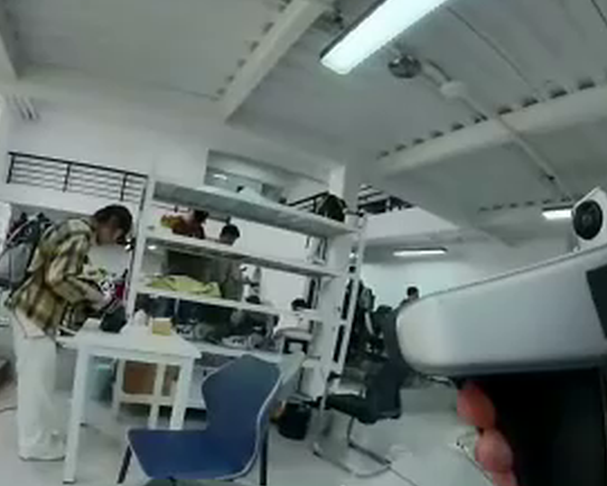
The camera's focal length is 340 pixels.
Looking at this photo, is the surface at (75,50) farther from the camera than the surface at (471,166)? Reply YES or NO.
NO
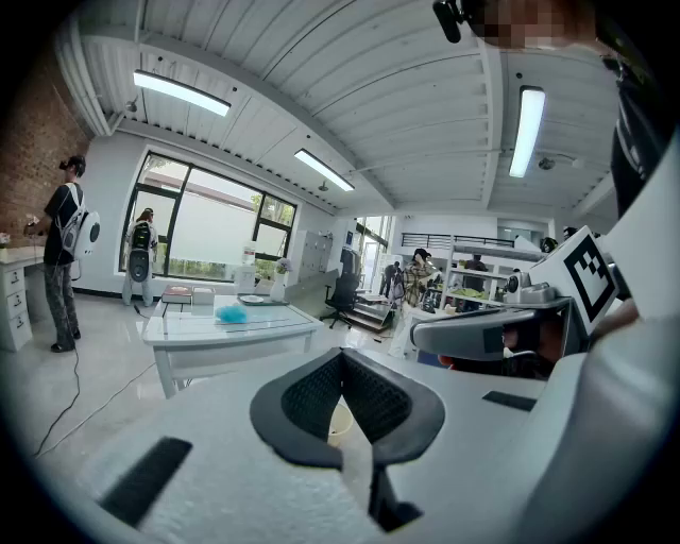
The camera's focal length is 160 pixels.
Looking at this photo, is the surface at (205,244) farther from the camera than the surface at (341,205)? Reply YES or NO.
NO
